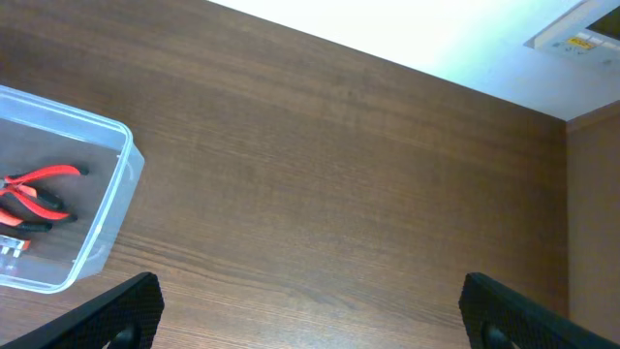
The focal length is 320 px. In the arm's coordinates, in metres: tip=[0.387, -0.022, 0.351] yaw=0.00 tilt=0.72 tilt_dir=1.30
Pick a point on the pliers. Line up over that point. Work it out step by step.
Pliers: pixel (22, 189)
Going straight down, the gripper lands at: (248, 263)
Gap right in the picture ≈ -0.277 m
Gap up in the picture ≈ 0.085 m
Picture right, in the arm's axes = (cos(yaw), sin(yaw)) = (cos(0.00), sin(0.00)) = (1.000, 0.000)
Picture up, in the arm's axes = (-sin(yaw), cos(yaw)) = (0.000, 1.000)
Move = gap right × picture right + gap up × picture up = -0.277 × (1.000, 0.000) + 0.085 × (0.000, 1.000) = (-0.277, 0.085) m
New position = tip + move = (0.387, -0.022) + (-0.277, 0.085) = (0.110, 0.063) m
Distance to move = √((-0.277)² + 0.085²) = 0.290 m
Lined up already (within 0.02 m)? 0.290 ≥ 0.02, so no
